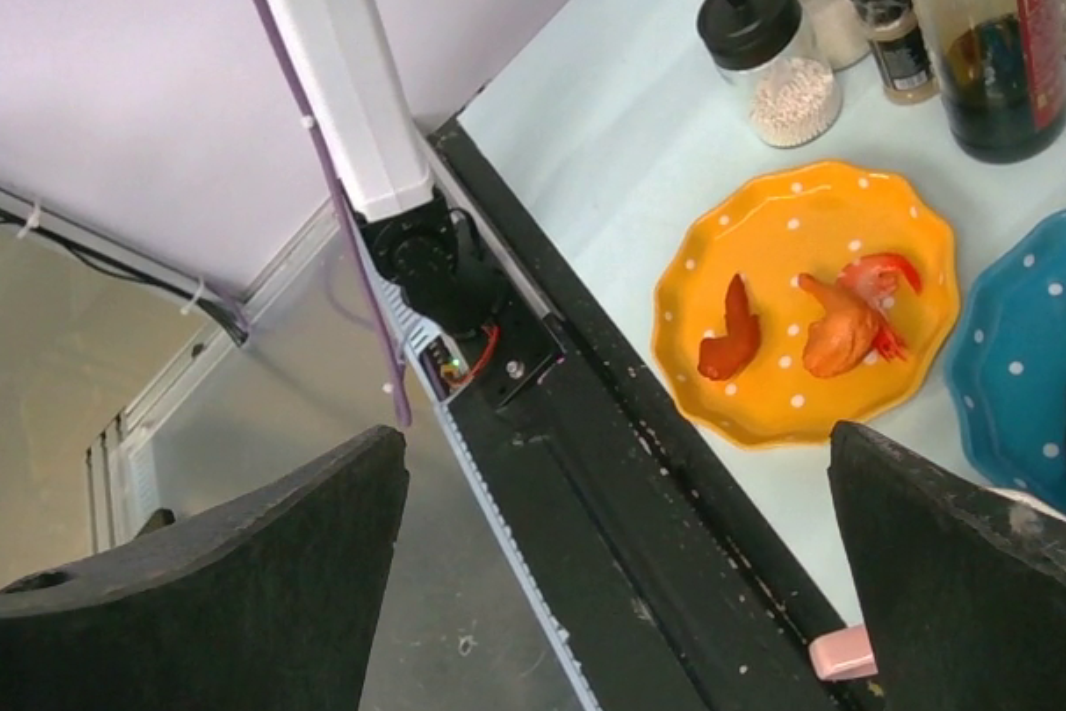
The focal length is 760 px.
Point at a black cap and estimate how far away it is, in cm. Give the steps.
Pixel: (750, 18)
Endpoints: (701, 6), (801, 22)
Span in the image = √((801 - 701)² + (22 - 6)²) = 101 px
Physical span ≈ 6.6 cm
Depth = focal length × physical span / span in the image = 760 × 6.6 / 101 = 49.7 cm
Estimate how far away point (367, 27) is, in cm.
42.9
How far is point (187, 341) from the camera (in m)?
0.90
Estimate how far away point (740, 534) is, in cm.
47.0
